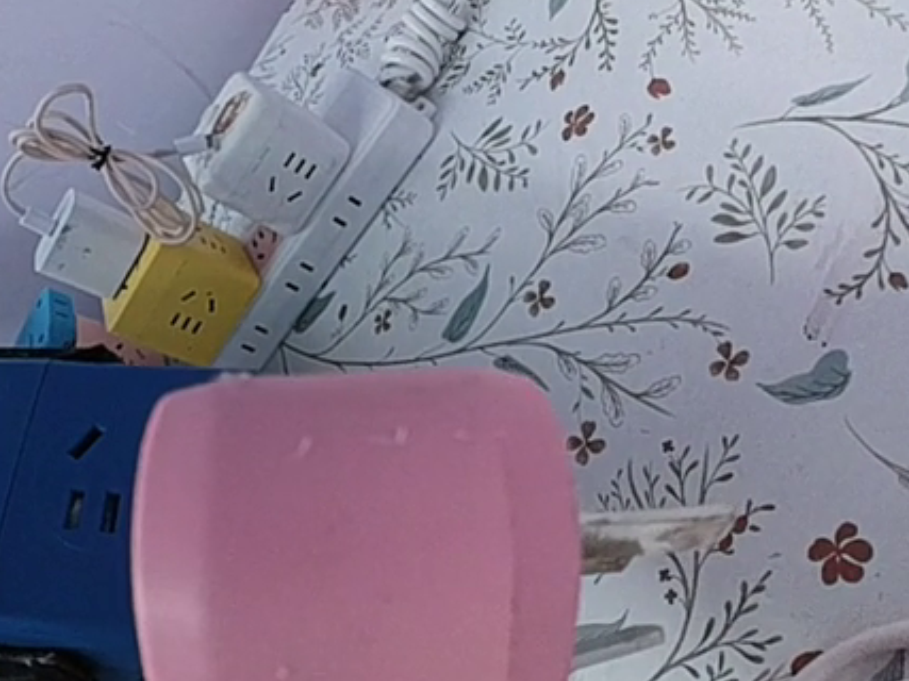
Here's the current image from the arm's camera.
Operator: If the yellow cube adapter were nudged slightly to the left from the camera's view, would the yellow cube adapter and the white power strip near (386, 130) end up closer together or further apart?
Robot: further apart
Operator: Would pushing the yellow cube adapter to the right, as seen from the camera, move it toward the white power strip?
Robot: yes
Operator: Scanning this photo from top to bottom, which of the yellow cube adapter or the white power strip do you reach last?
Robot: the yellow cube adapter
